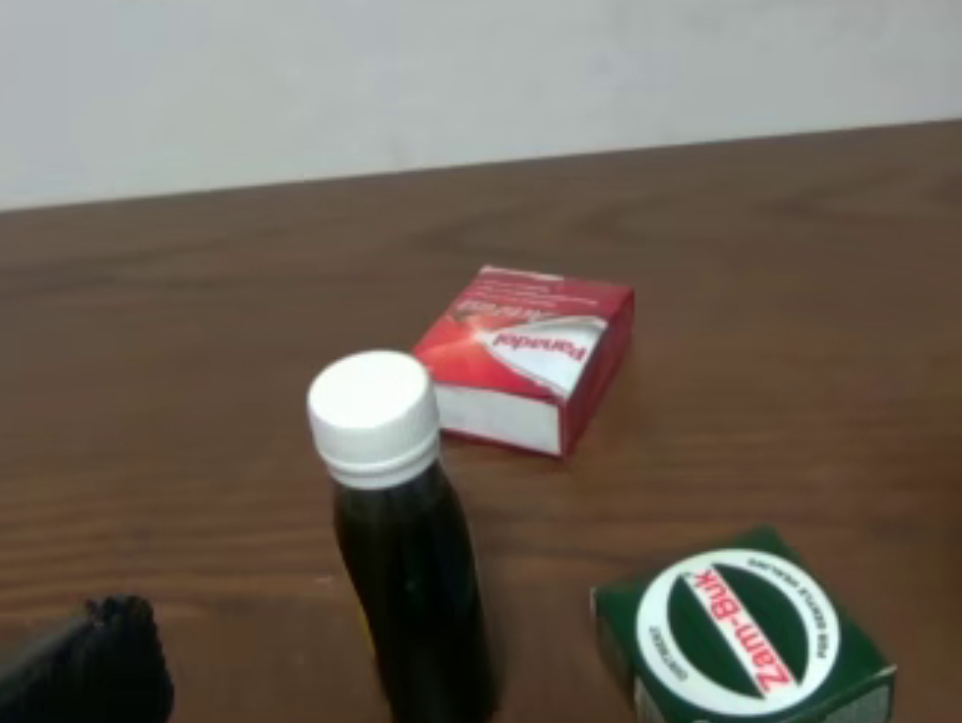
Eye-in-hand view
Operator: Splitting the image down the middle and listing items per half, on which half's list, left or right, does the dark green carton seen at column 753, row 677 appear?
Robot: right
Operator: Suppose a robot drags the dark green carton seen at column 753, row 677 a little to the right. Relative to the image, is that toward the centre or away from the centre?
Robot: away from the centre
